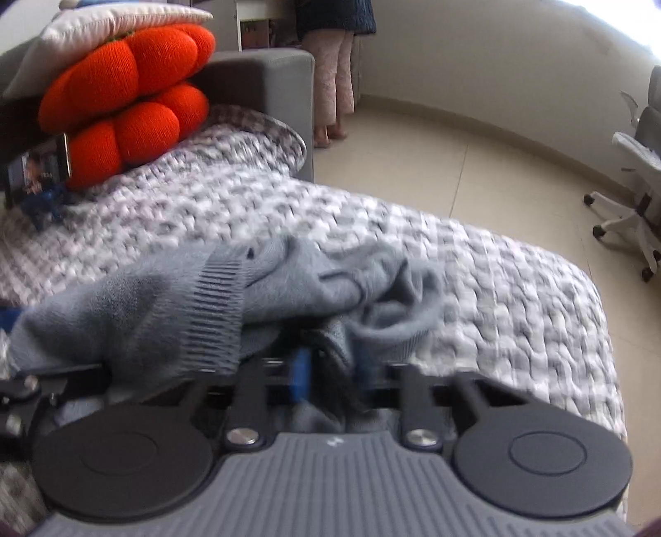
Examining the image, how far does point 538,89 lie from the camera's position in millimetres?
1252

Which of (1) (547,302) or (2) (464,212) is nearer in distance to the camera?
(1) (547,302)

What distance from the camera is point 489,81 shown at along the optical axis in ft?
4.559

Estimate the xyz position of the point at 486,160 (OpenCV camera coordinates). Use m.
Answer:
(0.798, -0.592, 1.368)

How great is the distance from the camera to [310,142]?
70.0 centimetres

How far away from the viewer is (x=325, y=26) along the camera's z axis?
2.989 ft

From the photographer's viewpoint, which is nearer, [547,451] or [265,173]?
[547,451]

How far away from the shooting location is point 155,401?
0.070 m

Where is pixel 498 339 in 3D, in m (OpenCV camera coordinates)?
(0.126, 0.049, 0.204)

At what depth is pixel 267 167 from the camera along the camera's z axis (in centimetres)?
52.2

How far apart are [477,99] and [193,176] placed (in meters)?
1.822

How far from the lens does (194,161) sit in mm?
428

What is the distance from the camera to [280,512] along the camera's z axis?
0.039 metres

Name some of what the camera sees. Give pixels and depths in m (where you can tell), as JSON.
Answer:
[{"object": "blue stand", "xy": [43, 206]}, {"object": "standing person", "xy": [334, 62], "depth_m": 1.080}, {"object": "ribbed cuff", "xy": [215, 313], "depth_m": 0.124}, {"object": "white pillow", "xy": [115, 24]}]

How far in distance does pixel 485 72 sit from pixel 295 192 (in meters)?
1.783

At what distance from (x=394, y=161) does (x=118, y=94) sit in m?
1.154

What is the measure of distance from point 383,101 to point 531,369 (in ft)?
6.574

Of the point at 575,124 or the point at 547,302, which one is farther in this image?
the point at 575,124
